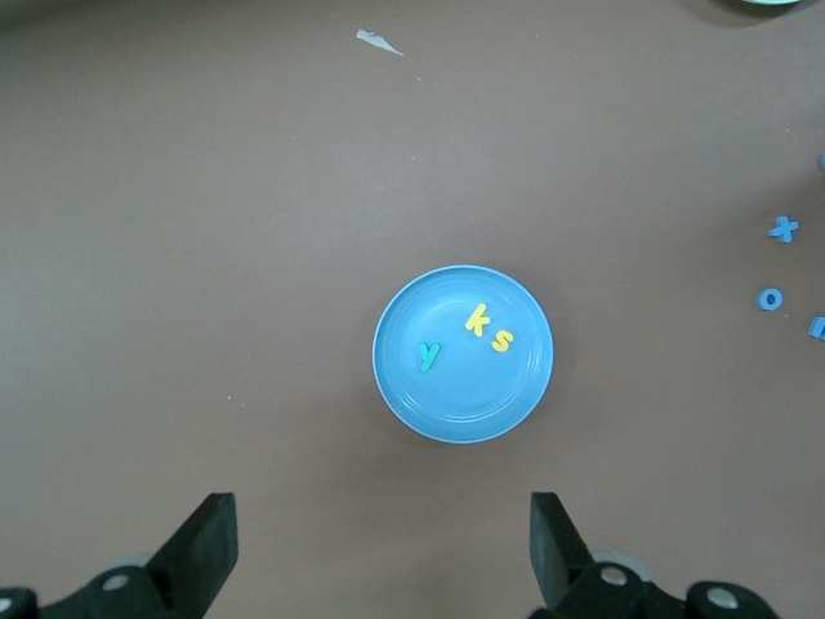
Edge to edge, the round shallow blue plate spans 198 millimetres.
